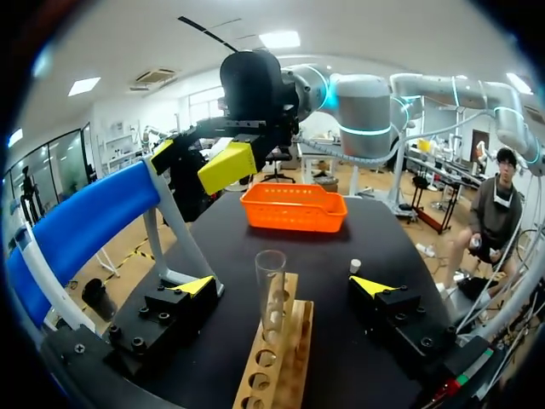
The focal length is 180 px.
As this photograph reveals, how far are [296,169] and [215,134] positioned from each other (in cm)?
389.2

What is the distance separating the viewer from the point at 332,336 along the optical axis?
238 millimetres

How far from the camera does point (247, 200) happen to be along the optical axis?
0.533 m

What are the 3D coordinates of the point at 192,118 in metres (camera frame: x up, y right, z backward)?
(3.205, -2.964, -4.953)

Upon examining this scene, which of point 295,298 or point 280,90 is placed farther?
point 295,298

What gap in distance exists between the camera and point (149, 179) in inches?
8.11

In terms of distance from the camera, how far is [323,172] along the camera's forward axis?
9.142ft

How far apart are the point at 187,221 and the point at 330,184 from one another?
1.747 m

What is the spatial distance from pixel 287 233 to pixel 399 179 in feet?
7.380

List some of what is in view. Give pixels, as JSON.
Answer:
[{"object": "clear test tube", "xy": [271, 294]}]

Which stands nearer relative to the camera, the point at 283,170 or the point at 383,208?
the point at 383,208

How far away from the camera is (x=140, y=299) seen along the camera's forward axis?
0.899ft

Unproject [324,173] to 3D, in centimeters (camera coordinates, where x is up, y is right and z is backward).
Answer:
(62.7, 69.2, -275.0)

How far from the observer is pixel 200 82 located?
11.593ft

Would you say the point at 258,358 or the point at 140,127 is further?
the point at 140,127

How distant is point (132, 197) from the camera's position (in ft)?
0.577

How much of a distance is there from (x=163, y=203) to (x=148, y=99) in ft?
18.636

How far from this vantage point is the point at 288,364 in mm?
189
